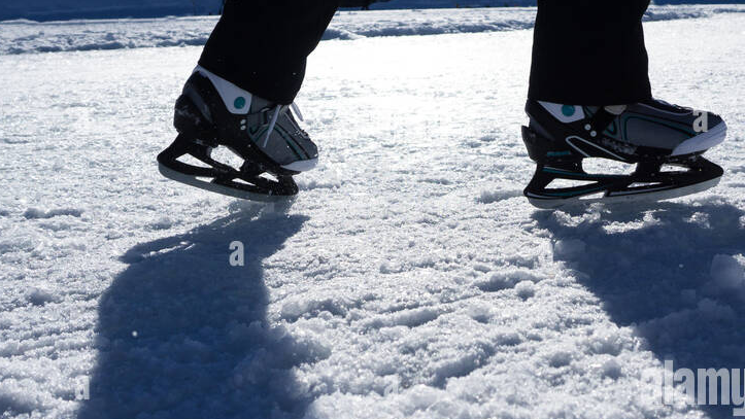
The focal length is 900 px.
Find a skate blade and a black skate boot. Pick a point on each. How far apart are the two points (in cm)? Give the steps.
Skate blade: at (619, 187), depth ≈ 130.0 cm
Black skate boot: at (619, 140), depth ≈ 132.1 cm
Gap in the image plane ≈ 6.8 cm
Depth gap = 132.1 - 130.0 = 2.1 cm
Straight-line distance = √(gap in the image plane² + depth gap²) = √(6.8² + 2.1²) = 7.1 cm
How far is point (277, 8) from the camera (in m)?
1.31
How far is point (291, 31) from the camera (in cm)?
131.7
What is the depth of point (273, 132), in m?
1.38
